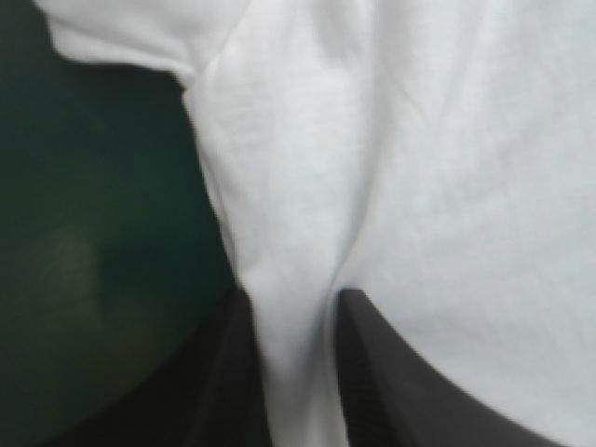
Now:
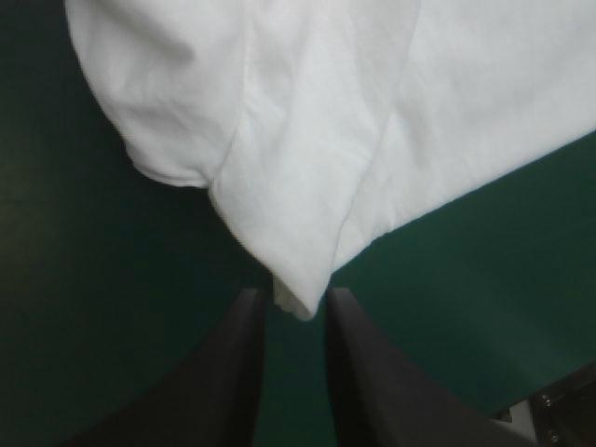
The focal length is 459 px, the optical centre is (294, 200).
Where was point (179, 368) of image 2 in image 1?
on the gripper
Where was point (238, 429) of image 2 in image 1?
on the gripper
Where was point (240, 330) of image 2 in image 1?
on the gripper
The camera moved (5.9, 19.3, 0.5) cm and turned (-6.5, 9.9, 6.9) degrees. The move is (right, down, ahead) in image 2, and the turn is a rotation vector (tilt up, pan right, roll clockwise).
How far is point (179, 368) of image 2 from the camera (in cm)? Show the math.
Match in image 1: it moves with the camera, so can't triangulate
Depth ~ 8.0 cm
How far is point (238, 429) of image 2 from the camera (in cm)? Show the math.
Match in image 1: it moves with the camera, so can't triangulate
Depth ~ 7.4 cm
